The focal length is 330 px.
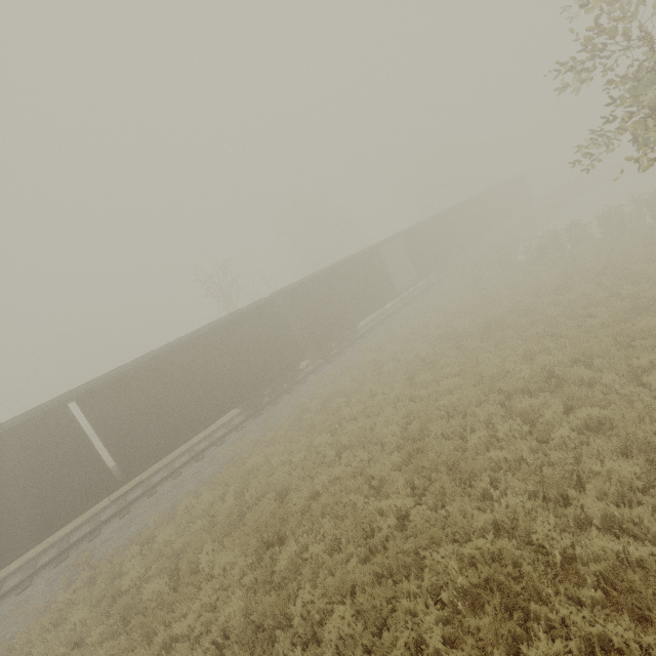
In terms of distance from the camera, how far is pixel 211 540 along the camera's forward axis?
8.80 meters

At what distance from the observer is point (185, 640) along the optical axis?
21.4ft

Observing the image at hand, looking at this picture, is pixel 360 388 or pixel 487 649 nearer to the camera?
pixel 487 649

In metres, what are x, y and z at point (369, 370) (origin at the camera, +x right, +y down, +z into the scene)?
(1.94, 1.99, 15.33)

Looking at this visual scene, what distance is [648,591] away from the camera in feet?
12.7

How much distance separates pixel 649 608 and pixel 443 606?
101 inches

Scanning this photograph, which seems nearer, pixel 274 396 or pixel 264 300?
pixel 264 300

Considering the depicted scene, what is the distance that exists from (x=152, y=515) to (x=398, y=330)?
1426 cm

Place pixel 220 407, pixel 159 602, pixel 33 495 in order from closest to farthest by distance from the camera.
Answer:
pixel 159 602, pixel 33 495, pixel 220 407

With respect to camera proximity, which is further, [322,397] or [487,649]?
[322,397]

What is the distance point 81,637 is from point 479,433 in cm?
1086

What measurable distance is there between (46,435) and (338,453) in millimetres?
9719

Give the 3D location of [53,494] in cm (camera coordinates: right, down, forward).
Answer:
(-902, 548, 1079)

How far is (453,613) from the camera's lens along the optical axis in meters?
5.05

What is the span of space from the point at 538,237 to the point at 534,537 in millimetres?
20573

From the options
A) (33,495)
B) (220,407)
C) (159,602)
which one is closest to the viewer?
(159,602)

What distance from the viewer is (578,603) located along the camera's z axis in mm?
4398

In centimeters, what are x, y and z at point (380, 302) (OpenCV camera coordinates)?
(343, -163, 2133)

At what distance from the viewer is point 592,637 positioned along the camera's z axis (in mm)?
4008

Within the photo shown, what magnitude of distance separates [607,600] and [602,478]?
183cm

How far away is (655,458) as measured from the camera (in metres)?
5.35

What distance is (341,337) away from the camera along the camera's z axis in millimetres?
19688
